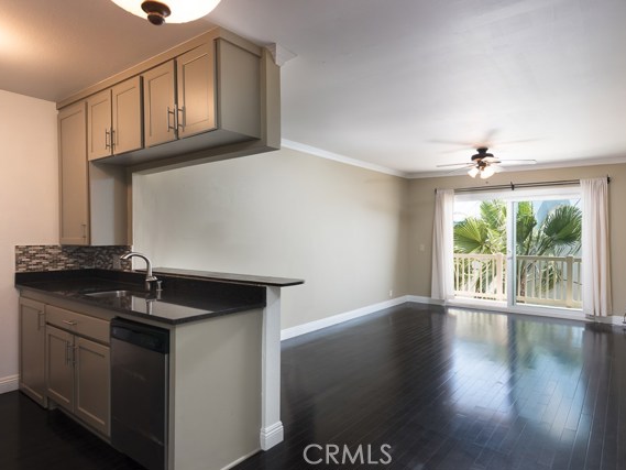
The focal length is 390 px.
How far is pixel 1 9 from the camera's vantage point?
2.06 m

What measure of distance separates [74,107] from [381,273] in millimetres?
5072

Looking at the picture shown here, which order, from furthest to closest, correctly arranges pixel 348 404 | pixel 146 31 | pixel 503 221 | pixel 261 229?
pixel 503 221 > pixel 261 229 > pixel 348 404 > pixel 146 31

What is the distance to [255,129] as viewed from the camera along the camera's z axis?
2.41 m

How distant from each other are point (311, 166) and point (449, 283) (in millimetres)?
3587

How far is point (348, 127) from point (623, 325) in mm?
5036

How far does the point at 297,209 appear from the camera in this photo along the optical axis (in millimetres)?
5072

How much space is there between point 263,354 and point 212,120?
1.44 metres

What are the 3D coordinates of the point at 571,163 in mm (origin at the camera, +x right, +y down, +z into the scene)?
(4061, -1123, 5950)

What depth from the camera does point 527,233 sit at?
6733mm

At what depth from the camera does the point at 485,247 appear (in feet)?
23.8

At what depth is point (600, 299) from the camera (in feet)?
18.6

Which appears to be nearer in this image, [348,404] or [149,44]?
[149,44]

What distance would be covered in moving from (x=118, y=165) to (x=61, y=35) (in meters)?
1.24

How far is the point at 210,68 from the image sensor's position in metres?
2.26

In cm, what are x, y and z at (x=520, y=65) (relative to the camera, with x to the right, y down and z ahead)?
(143, -116, 262)

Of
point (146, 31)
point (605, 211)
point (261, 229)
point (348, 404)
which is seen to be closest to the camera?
point (146, 31)

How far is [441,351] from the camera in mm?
4398

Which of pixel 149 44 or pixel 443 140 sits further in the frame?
pixel 443 140

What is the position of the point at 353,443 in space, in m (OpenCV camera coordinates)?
(0.26, 1.34, 2.49)

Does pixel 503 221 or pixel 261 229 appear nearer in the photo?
pixel 261 229

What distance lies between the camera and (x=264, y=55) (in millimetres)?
2459

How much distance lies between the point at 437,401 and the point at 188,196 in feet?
9.56
